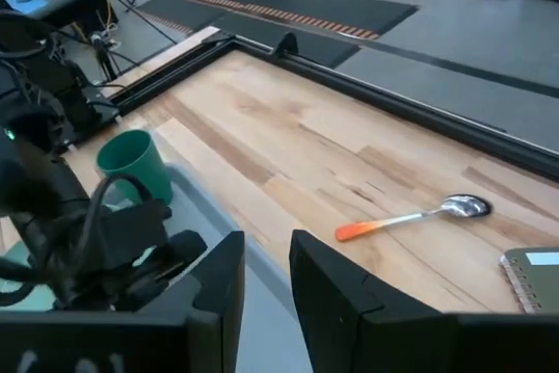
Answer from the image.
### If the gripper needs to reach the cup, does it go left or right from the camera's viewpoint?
left

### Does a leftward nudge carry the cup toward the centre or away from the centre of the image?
away from the centre

